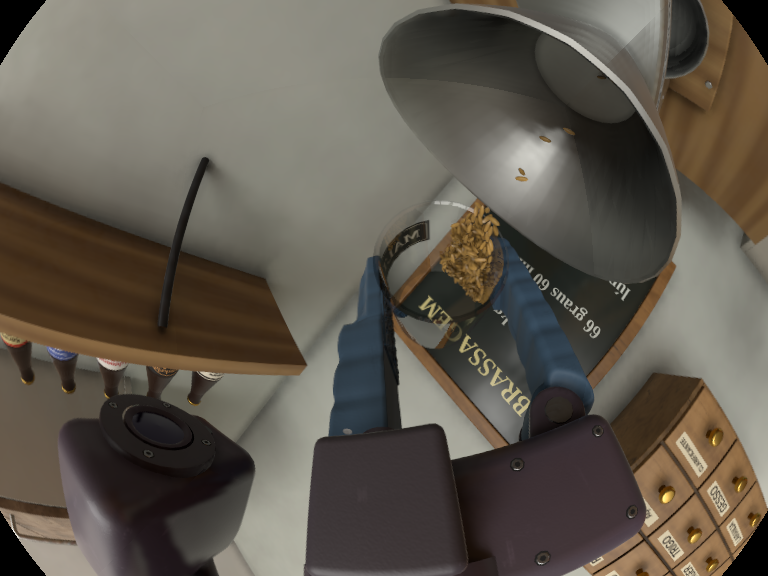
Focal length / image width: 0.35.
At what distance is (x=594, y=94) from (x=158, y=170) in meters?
0.44

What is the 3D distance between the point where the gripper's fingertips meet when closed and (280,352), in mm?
212

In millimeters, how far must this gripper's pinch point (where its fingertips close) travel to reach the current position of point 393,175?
342

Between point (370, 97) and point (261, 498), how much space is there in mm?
1180

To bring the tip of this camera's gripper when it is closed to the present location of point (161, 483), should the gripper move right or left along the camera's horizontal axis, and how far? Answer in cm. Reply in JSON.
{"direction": "left", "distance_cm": 5.6}

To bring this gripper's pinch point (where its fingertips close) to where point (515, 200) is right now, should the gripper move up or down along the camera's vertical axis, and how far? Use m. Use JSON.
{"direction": "up", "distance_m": 0.056}

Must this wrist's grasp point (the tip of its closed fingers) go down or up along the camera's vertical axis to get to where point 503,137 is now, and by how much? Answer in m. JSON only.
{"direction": "up", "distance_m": 0.100}

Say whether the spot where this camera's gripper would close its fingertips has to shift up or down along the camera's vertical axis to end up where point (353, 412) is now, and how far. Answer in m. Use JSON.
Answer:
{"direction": "down", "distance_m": 0.056}

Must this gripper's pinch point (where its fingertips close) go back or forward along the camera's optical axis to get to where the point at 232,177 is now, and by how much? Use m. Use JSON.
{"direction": "forward", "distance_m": 0.105}

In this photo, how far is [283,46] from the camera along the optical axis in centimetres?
22.2

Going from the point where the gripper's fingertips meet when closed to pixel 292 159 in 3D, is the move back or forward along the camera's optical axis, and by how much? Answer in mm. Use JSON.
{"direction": "forward", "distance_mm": 143}

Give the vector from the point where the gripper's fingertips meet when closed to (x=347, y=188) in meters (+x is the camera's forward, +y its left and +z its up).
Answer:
(0.237, 0.065, 0.163)

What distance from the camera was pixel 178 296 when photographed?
10.15 inches

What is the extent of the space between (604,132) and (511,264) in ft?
0.39

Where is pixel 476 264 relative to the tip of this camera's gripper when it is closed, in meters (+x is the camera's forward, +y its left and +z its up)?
(-0.043, -0.056, 0.004)

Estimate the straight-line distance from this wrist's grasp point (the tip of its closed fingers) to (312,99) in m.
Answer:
0.29

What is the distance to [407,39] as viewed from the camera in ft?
0.26

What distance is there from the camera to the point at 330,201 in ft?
1.44

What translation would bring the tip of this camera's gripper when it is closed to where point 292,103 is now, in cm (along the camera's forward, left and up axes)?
(8.4, 12.5, 23.9)

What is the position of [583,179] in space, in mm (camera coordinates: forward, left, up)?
(135, -135, 73)
